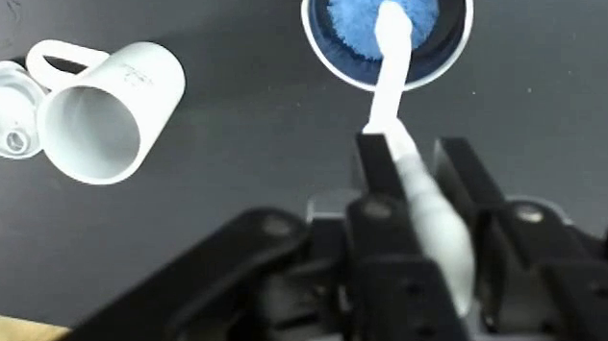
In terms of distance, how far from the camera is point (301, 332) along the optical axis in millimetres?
126

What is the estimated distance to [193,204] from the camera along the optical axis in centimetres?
69.2

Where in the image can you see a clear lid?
[5,110]

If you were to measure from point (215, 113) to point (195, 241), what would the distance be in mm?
144

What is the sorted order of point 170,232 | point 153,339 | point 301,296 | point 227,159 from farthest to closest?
point 170,232
point 227,159
point 301,296
point 153,339

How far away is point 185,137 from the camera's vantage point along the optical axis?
25.92 inches

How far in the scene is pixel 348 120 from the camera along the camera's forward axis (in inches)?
24.69

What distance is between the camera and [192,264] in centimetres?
11.1

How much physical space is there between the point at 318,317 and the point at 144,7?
525 millimetres

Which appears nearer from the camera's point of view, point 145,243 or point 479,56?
point 479,56

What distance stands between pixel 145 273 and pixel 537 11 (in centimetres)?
45.9

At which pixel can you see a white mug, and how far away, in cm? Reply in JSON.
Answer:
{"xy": [159, 79], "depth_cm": 56.8}

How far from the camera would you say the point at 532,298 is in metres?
0.111

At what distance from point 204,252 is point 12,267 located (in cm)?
71.7

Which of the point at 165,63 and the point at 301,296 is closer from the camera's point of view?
the point at 301,296

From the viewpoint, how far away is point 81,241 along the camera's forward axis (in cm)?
73.2

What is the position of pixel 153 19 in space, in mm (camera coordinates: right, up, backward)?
(-132, 133, -607)

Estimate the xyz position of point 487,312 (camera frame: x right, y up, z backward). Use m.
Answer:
(0.034, -0.026, -0.135)

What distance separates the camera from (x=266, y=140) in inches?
25.50

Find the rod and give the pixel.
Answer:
(392, 79)
